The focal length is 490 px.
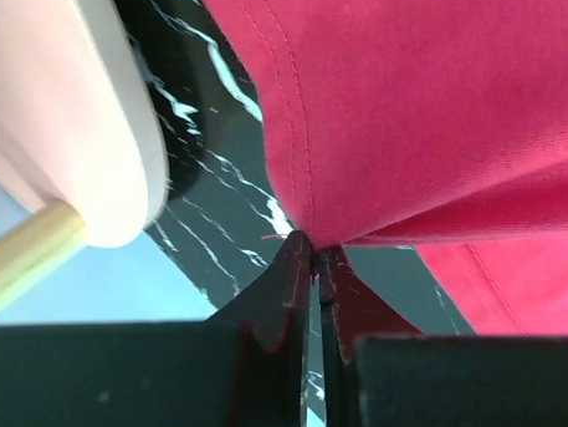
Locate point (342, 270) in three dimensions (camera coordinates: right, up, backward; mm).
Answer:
(14, -13, -113)

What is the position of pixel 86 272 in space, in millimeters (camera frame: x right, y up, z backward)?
(-125, -37, -322)

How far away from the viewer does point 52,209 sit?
27.2 centimetres

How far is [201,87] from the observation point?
20.5 cm

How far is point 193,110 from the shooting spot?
0.710ft

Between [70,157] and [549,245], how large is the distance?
21.4 centimetres

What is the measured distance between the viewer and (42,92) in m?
0.221

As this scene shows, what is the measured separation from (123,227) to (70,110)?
0.067 metres

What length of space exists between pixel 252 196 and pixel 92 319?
153mm

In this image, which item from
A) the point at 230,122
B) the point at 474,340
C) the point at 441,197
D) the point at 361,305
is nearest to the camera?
the point at 474,340

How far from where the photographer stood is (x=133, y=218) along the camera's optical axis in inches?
9.74

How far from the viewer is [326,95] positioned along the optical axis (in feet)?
0.462

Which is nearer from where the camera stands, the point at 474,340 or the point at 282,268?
the point at 474,340

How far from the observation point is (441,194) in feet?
0.439

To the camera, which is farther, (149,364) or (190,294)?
(190,294)

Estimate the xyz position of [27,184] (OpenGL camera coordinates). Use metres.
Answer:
(-0.147, 0.017, -0.289)

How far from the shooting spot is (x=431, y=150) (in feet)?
0.434

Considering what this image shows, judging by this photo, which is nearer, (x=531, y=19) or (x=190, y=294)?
(x=531, y=19)

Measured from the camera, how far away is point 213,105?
0.207m

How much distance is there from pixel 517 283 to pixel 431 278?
3.8cm

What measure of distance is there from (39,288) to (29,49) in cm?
15.5

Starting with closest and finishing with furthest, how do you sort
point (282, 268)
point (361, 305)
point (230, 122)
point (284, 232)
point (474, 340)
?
point (474, 340) → point (361, 305) → point (282, 268) → point (230, 122) → point (284, 232)

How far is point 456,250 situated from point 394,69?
74 mm
